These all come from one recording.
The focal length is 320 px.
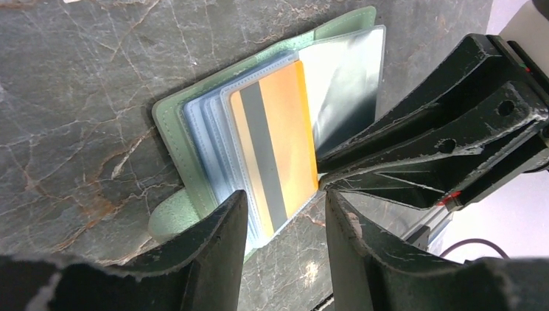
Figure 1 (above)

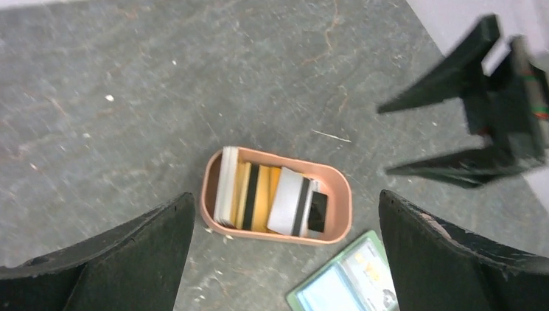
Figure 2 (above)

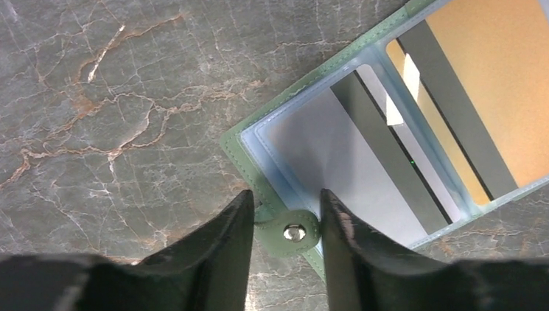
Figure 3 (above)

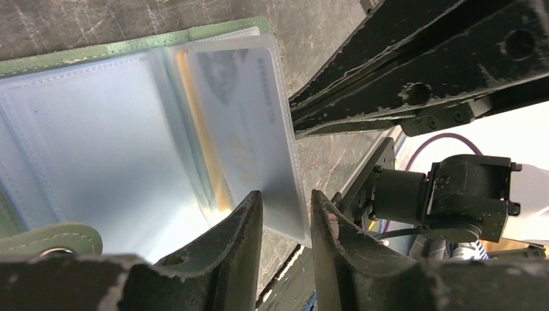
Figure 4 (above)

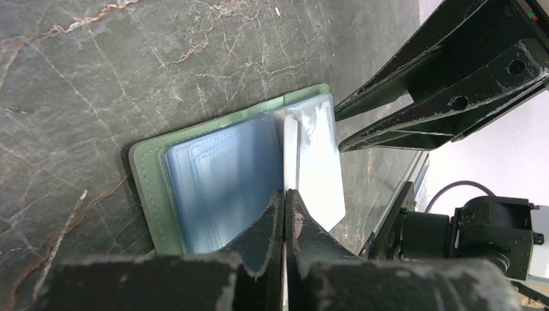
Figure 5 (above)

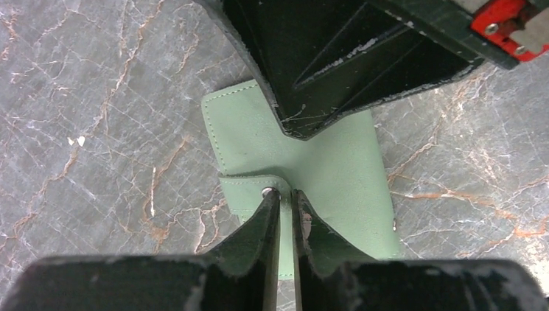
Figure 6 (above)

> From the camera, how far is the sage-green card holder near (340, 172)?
15.3 cm
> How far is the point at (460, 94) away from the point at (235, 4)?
11.6 cm
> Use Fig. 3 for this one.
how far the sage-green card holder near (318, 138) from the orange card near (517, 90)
8.3 cm
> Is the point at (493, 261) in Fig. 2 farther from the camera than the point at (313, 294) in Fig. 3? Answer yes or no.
no
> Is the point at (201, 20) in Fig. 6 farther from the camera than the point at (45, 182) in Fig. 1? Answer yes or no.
yes
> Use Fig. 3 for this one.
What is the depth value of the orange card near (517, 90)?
12.4 cm
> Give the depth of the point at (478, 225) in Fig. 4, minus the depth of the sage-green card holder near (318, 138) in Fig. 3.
15.5 cm
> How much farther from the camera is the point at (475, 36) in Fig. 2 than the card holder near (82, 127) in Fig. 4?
10.3 cm
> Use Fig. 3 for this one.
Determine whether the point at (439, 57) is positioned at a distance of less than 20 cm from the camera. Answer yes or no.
yes
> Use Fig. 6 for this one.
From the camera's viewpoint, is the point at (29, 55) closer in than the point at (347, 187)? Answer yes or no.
no
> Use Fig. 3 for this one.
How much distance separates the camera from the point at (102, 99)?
16.0 cm
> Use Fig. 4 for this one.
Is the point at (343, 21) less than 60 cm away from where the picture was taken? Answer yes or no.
yes
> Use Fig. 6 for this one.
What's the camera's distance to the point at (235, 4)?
7.3 cm
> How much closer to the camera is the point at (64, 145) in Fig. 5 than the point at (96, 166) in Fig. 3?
7.3 cm
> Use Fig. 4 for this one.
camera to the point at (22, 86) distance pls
9.8 cm
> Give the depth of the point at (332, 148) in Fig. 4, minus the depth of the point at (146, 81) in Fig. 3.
15.2 cm
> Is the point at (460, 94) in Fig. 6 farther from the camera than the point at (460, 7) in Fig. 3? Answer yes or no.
yes
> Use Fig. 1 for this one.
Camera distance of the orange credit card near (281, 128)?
16.8 cm
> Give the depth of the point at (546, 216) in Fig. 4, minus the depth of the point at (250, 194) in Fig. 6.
10.6 cm
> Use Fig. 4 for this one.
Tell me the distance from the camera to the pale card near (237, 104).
13.0 cm
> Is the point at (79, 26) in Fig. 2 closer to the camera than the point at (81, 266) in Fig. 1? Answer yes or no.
no
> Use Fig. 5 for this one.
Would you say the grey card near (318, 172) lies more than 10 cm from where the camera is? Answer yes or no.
yes
